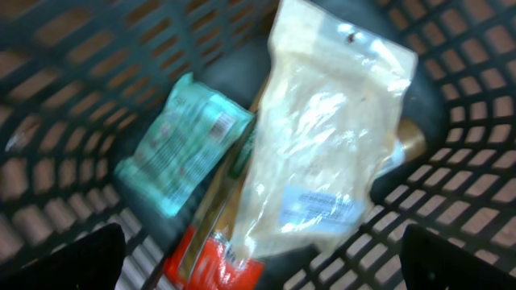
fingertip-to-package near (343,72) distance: 19.5 cm.
